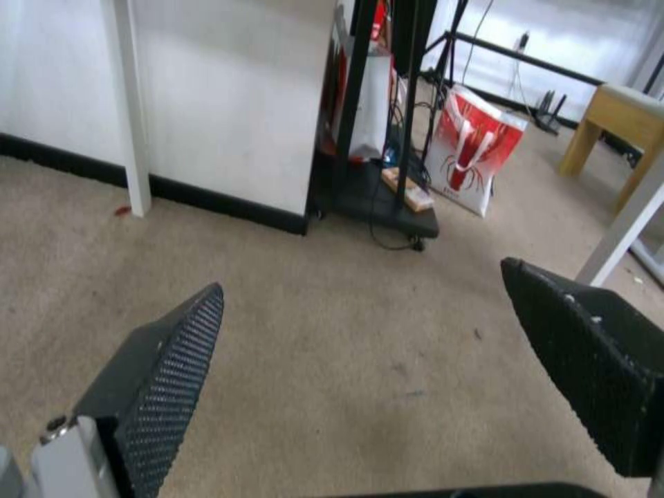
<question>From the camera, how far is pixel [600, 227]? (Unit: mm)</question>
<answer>1578 mm</answer>
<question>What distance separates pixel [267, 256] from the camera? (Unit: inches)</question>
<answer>35.2 in</answer>
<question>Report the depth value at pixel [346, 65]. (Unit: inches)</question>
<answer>40.7 in</answer>
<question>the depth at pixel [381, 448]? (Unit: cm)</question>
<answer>62.1 cm</answer>
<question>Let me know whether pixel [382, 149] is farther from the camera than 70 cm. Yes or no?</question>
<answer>yes</answer>
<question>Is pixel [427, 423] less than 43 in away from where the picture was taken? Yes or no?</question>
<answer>yes</answer>
